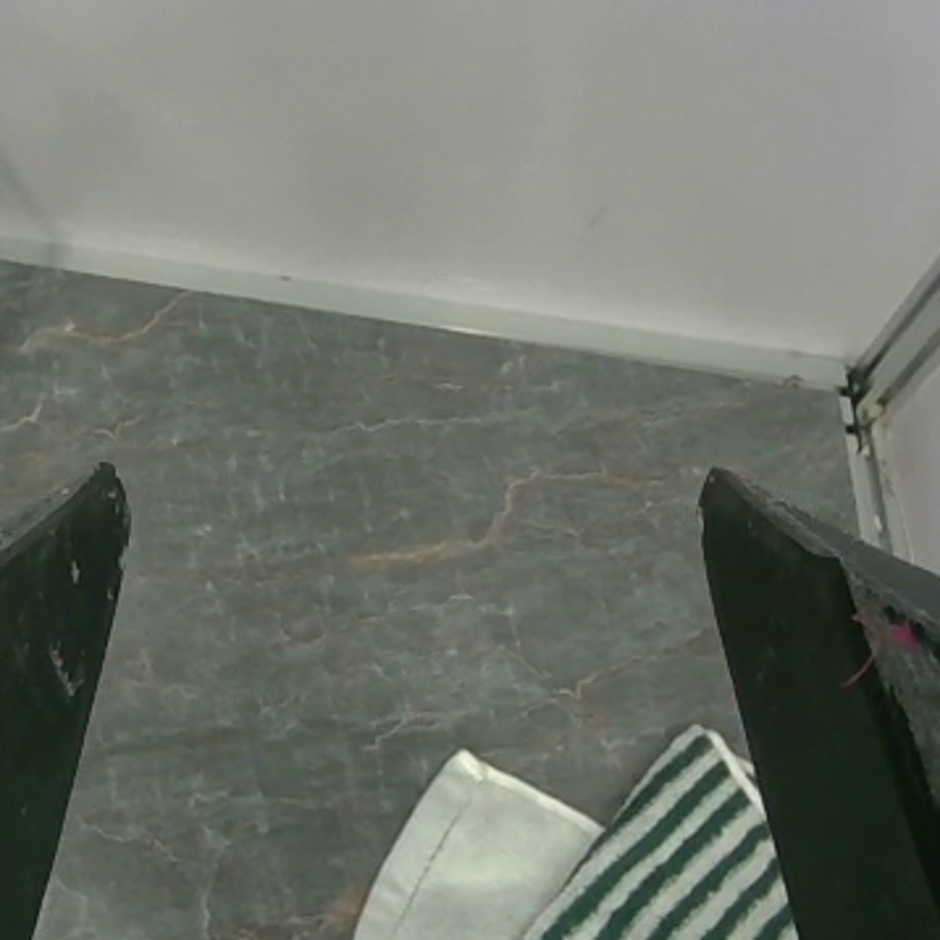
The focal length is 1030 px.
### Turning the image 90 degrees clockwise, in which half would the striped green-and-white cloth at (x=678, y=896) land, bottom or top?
bottom

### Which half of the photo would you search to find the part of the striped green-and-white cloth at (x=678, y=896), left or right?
right

